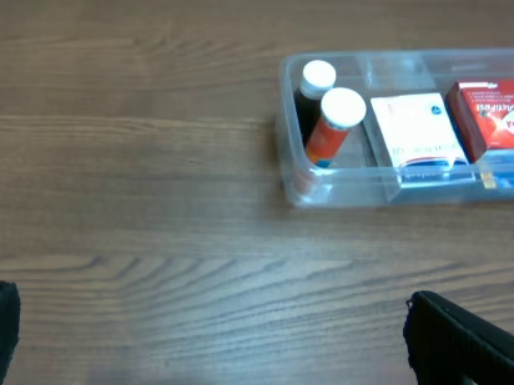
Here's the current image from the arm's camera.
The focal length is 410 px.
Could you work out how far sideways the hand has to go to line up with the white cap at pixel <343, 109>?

right by 10.1 centimetres

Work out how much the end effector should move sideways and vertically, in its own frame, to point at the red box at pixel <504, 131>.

right by 28.8 centimetres / down by 7.4 centimetres

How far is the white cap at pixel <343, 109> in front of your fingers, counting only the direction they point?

22.5 centimetres

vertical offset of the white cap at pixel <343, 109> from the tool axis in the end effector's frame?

down by 2.8 centimetres

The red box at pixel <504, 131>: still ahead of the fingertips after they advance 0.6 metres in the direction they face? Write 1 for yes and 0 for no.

0

